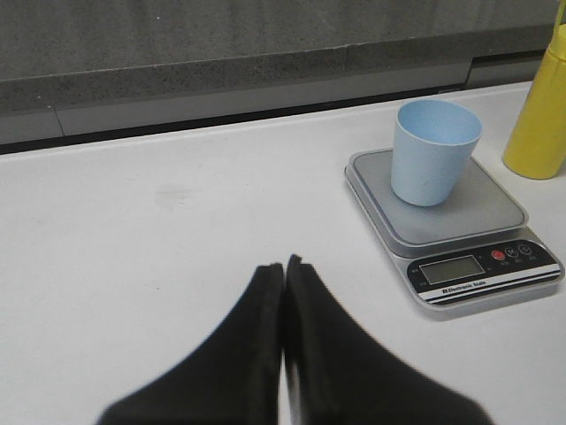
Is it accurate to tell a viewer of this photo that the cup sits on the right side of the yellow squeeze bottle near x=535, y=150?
No
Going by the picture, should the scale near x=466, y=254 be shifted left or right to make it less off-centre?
Left
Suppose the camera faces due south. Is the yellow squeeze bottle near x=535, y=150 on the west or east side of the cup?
West
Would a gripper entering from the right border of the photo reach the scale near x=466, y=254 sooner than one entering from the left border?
Yes
